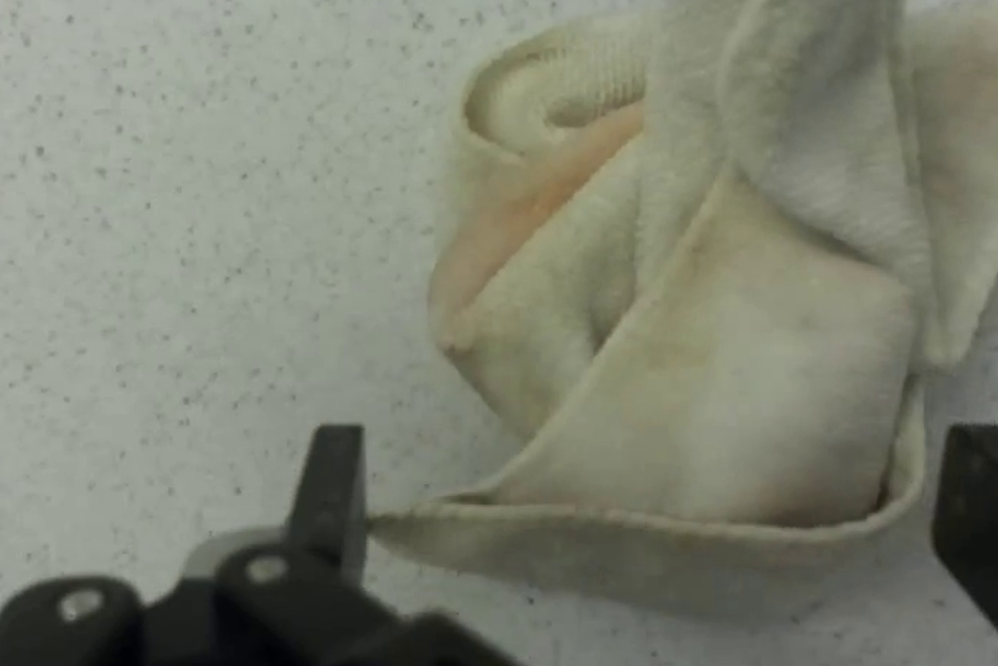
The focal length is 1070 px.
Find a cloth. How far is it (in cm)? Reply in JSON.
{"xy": [761, 159], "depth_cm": 19.4}
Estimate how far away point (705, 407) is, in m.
0.21
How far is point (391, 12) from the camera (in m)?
0.25
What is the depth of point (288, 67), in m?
0.26
